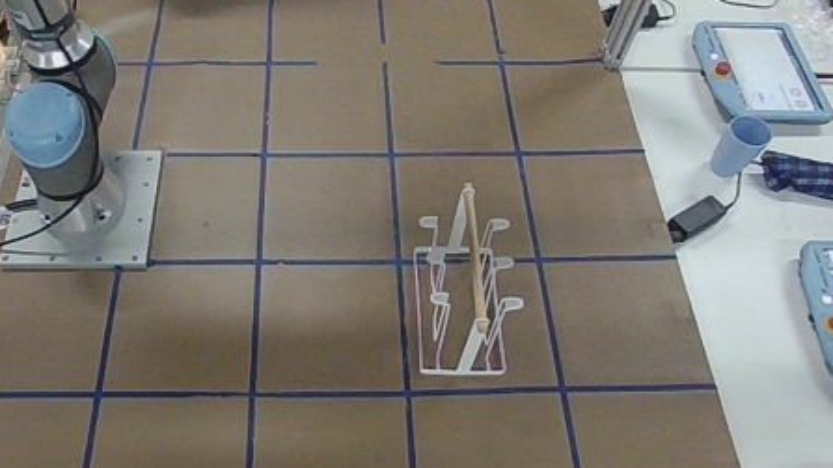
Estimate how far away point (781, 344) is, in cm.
117.9
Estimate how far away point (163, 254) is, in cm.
119.0
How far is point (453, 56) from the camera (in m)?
1.43
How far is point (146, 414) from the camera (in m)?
1.05
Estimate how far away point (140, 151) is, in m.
1.29
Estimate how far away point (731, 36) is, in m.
1.53
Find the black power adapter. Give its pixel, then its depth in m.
(709, 207), 1.300 m
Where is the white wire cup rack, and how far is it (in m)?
(461, 316), 1.112 m
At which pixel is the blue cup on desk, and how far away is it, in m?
(744, 138), 1.303 m
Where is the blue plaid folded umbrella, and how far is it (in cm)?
(787, 174), 132.4 cm
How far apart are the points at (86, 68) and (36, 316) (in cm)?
40.6
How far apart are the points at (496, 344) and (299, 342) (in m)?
0.32
